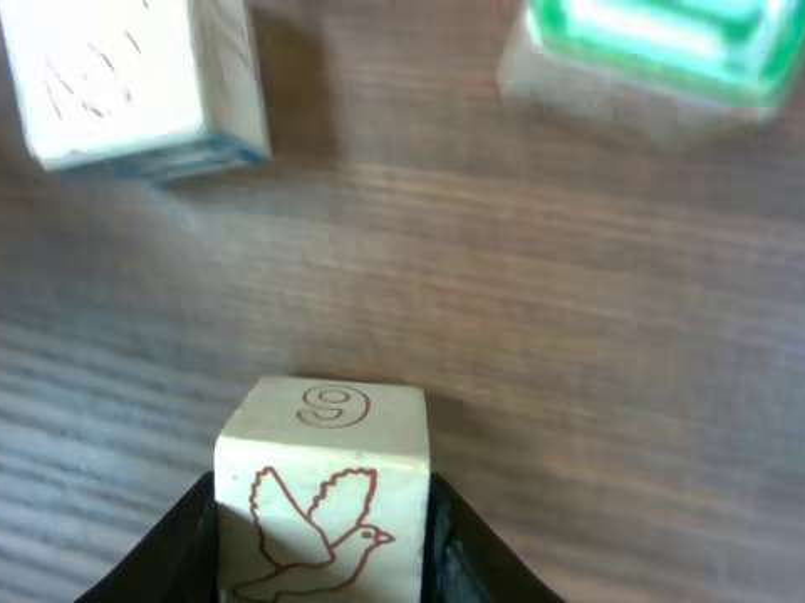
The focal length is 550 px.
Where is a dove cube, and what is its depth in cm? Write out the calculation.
Position in the image: (322, 443)
Edges: (215, 489), (428, 489)
Span in pixels = 428 - 215 = 213 px
Physical span: about 3.0 cm
Depth = focal length * physical span / span in pixels = 550 * 3.0 / 213 = 7.7 cm
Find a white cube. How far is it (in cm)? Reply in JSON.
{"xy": [133, 67], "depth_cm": 7.7}
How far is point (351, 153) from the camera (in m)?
0.101
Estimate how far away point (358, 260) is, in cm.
10.4
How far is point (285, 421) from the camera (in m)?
0.085
